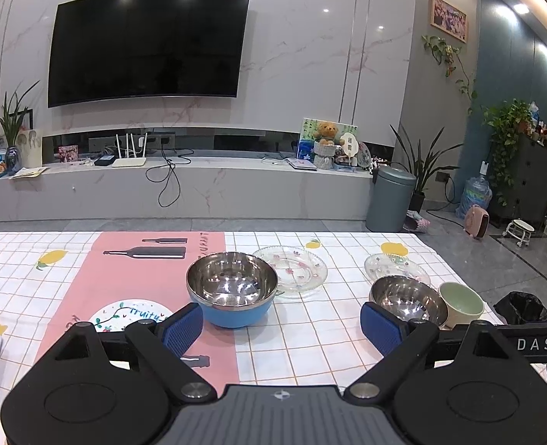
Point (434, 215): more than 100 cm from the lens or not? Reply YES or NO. YES
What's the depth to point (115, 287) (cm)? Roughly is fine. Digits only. 42
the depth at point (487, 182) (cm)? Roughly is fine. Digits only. 198
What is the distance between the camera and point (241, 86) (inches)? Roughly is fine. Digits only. 62
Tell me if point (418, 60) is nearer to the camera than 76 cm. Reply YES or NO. NO
